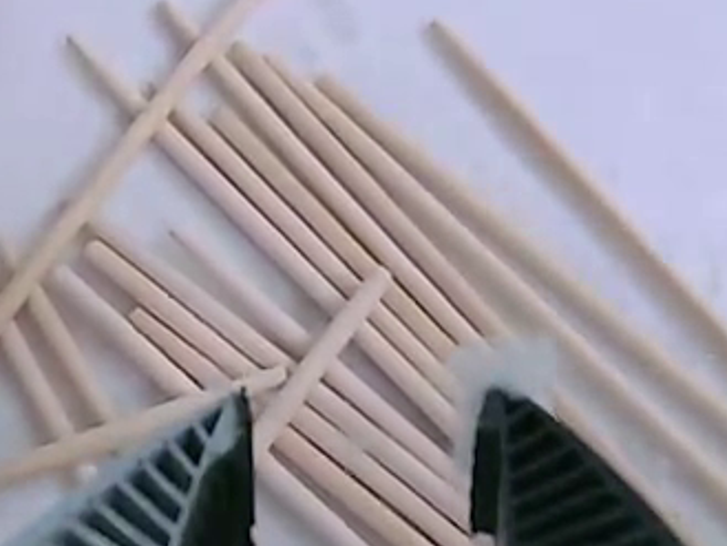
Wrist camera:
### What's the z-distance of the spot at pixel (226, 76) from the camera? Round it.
9 inches

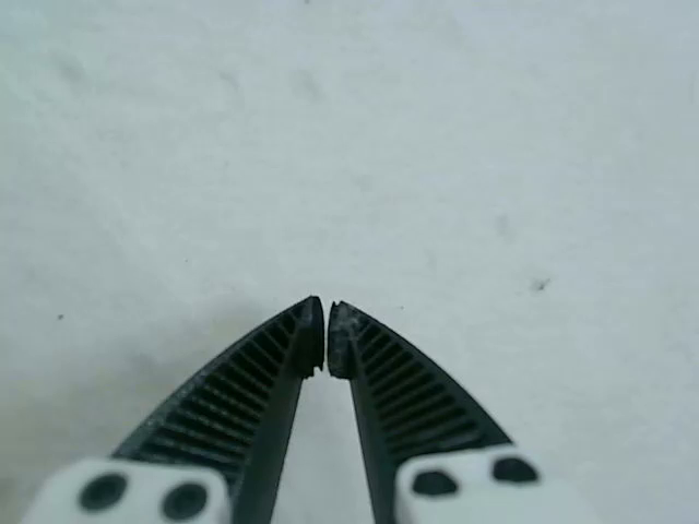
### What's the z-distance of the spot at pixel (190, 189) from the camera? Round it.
6 inches

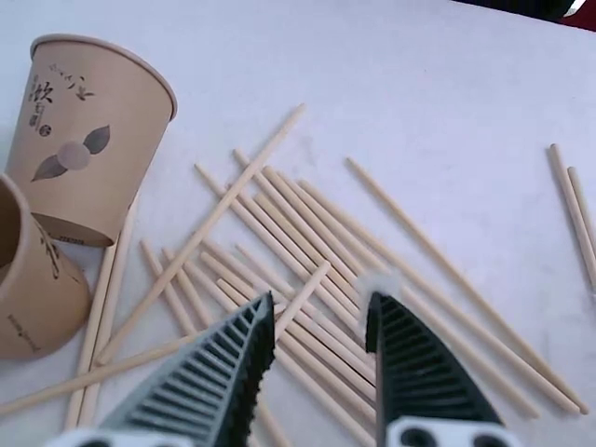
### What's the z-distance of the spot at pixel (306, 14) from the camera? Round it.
10 inches

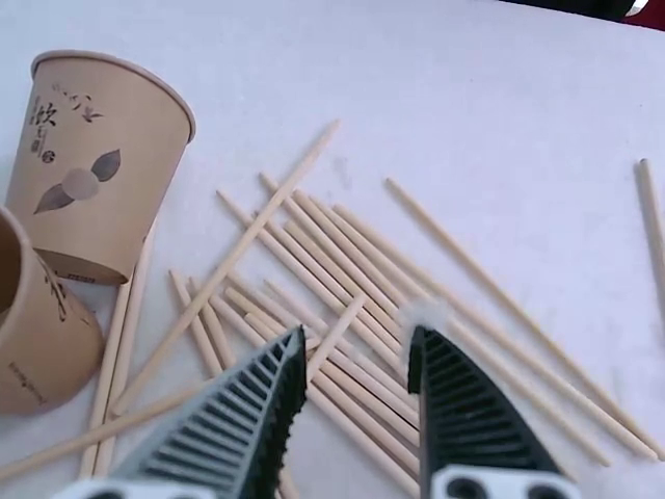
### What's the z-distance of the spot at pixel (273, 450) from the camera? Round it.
4 inches

